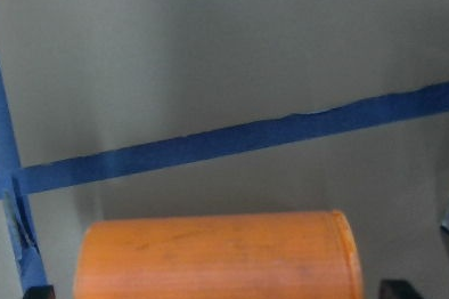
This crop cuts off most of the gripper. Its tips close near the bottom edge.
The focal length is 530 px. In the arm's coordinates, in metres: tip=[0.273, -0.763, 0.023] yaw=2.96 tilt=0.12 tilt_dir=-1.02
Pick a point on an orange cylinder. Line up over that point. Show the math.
Orange cylinder: pixel (260, 264)
Going straight down, the gripper lands at: (212, 295)
Offset right in the image ≈ 0.014 m
Offset up in the image ≈ 0.013 m
Image right, in the arm's axes = (cos(yaw), sin(yaw)) = (cos(2.96), sin(2.96)) = (-0.984, 0.181)
Image up, in the arm's axes = (-sin(yaw), cos(yaw)) = (-0.181, -0.984)
Move = offset right × image right + offset up × image up = 0.014 × (-0.984, 0.181) + 0.013 × (-0.181, -0.984) = (-0.016, -0.010) m
Target = tip + move = (0.273, -0.763) + (-0.016, -0.010) = (0.257, -0.773) m
Distance to move = √((-0.016)² + (-0.010)²) = 0.019 m
Already lined up (within 0.02 m)? 0.019 < 0.02, so yes
